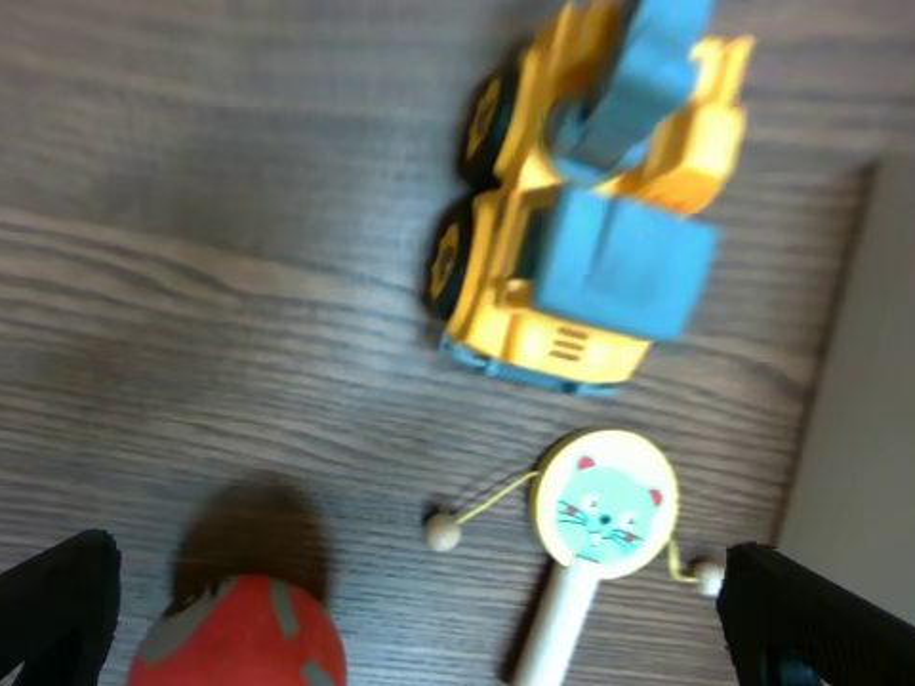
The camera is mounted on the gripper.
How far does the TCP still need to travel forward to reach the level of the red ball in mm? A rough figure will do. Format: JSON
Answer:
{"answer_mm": 36}
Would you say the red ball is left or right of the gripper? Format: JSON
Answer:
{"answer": "left"}
